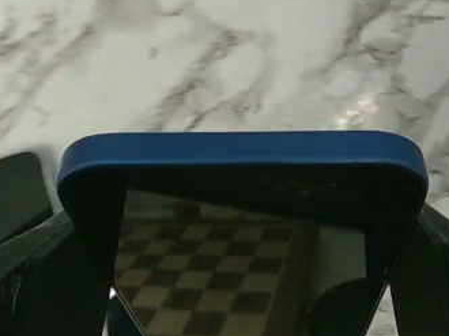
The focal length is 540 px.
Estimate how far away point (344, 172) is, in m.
0.100
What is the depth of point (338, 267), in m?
0.124
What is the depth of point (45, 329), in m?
0.100
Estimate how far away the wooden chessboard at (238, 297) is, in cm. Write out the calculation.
Real size ≈ 4.6 cm
Opposite edges: (120, 297), (305, 297)
Size in the image = 305 - 120 = 185 px
Depth = focal length · real size / size in the image = 540 · 4.6 / 185 = 13.4 cm
